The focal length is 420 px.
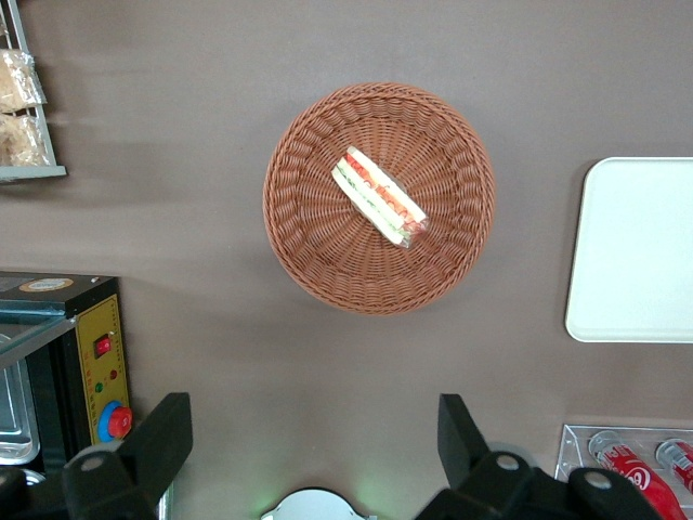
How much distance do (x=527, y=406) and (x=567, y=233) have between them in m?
0.278

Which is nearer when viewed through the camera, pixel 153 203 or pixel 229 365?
pixel 153 203

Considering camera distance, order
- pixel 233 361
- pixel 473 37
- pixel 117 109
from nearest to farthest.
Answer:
pixel 473 37 < pixel 117 109 < pixel 233 361

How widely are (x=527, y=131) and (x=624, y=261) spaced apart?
23.4cm

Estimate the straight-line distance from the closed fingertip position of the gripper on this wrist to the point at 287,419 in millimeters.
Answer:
560

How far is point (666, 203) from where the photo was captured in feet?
1.871

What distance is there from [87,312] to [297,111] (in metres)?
0.387

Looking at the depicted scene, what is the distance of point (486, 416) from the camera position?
66.5 centimetres

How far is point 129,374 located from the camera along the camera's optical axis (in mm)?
669

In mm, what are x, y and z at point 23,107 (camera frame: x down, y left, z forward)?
(-199, 412, 528)

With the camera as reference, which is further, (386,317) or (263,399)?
(263,399)

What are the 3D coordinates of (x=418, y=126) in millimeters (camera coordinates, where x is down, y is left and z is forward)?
(-180, -89, 541)

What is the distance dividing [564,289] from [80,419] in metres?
0.692

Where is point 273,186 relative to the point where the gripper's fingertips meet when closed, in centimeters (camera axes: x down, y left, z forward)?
(-15.2, 8.4, 36.8)

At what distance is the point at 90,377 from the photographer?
563mm

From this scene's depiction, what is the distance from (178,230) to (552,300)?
55.6 centimetres

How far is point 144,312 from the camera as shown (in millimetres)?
641

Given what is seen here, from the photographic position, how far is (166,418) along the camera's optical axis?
12.8cm

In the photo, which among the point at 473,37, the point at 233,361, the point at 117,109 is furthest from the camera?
the point at 233,361

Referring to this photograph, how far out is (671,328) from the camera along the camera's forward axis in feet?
2.018

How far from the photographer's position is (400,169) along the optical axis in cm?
55.1

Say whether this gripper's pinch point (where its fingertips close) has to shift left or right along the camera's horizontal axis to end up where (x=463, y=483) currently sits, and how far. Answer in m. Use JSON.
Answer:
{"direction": "right", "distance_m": 0.039}

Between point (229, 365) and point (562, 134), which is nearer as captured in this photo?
point (562, 134)

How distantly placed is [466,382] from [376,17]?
53.1cm

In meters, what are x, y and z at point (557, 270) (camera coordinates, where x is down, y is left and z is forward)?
(0.007, -0.298, 0.601)

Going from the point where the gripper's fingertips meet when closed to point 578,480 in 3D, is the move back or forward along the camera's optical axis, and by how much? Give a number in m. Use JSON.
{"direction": "back", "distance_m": 0.067}

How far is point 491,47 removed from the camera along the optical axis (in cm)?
53.1
